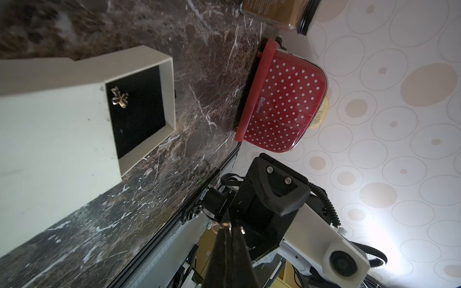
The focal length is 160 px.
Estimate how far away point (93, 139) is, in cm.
9.8
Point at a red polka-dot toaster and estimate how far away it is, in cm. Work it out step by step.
Position in the image: (288, 86)
Edges: (250, 88), (316, 111)
Span in pixels = √((316 − 250)² + (111 − 88)²) = 70 px
Real span ≈ 17.8 cm
Depth = focal length × real span / span in pixels = 160 × 17.8 / 70 = 40.7 cm
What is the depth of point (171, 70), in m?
0.138
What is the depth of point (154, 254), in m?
0.375
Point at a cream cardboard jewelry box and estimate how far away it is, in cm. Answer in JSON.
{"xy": [61, 165], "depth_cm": 8.9}
